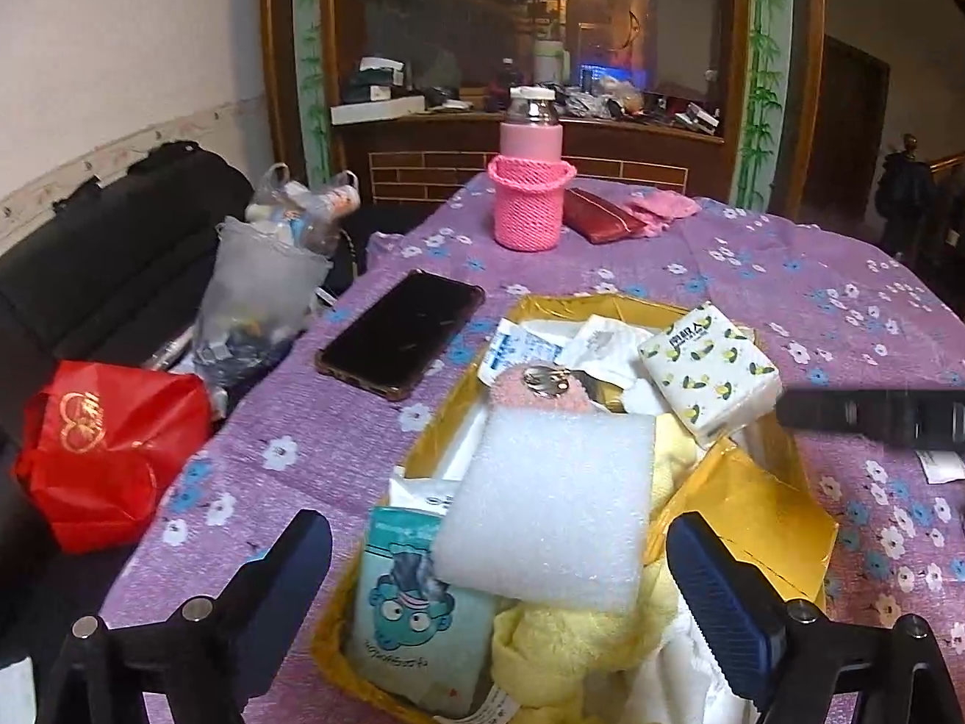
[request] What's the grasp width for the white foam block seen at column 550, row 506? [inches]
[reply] It's about 2.6 inches across.
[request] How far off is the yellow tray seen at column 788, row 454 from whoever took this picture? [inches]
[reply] That's 8.1 inches.
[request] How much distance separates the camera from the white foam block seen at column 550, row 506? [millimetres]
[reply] I'd estimate 149 millimetres.
